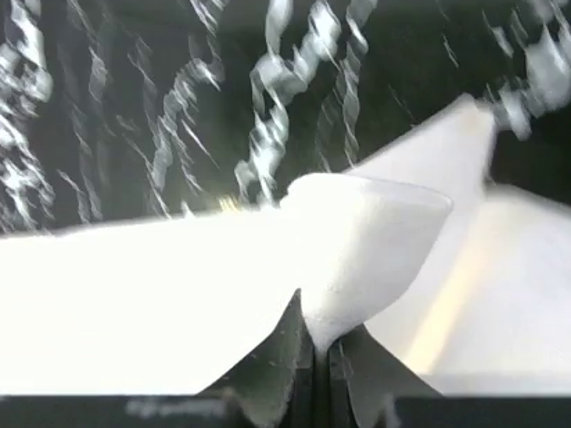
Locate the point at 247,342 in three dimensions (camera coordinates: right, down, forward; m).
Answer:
(-0.022, 0.074, 0.312)

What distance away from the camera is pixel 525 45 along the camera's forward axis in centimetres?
21.4

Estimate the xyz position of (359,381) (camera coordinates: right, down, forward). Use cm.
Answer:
(1.1, 2.6, 8.2)

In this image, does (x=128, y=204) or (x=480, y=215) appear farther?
(x=128, y=204)

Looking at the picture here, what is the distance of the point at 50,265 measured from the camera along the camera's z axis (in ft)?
1.311

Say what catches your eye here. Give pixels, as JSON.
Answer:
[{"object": "white cloth", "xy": [356, 245]}]

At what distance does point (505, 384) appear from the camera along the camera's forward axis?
0.236 m

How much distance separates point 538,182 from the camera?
0.219m

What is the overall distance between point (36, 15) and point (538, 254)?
341 mm

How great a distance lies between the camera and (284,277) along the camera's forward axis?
29.3cm

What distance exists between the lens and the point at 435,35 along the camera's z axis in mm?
233

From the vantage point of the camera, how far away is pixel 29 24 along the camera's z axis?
0.375 m

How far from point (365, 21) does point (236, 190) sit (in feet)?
0.368

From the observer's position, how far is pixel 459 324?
24.4 cm

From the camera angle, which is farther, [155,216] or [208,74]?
[155,216]

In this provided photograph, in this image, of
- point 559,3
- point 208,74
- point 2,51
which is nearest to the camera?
point 559,3

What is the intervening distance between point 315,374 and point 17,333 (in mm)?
409

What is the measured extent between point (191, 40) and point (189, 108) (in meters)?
0.037
